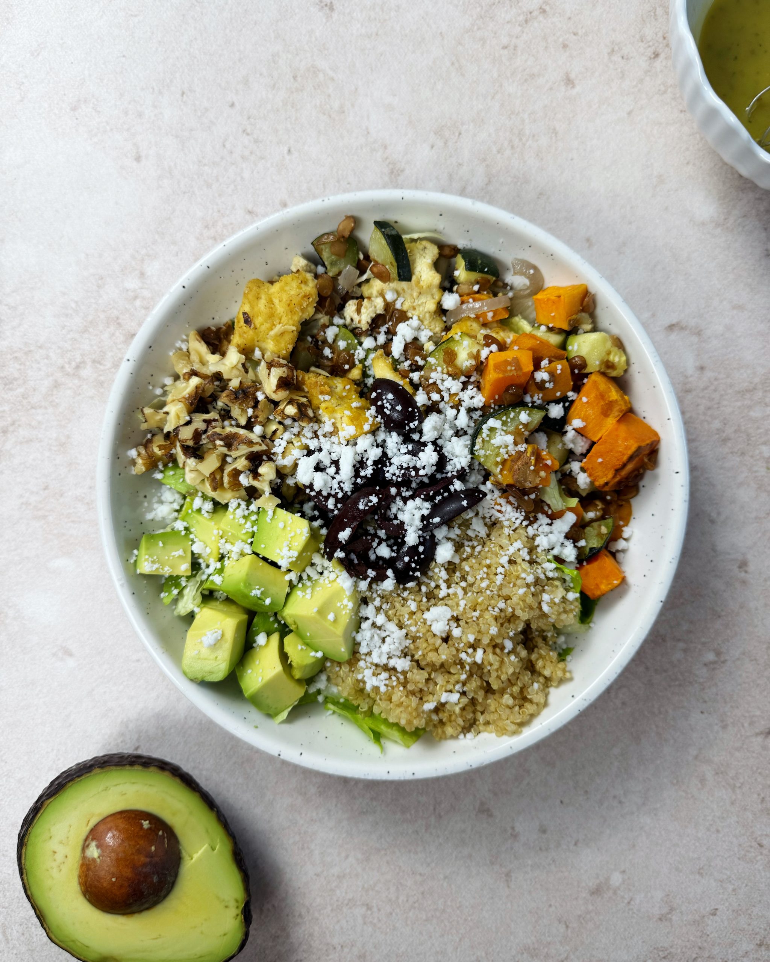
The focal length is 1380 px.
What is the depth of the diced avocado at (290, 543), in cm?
46.3
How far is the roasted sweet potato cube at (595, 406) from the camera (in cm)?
46.4
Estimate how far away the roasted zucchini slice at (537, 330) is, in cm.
47.1
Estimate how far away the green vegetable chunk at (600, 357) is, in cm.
46.4
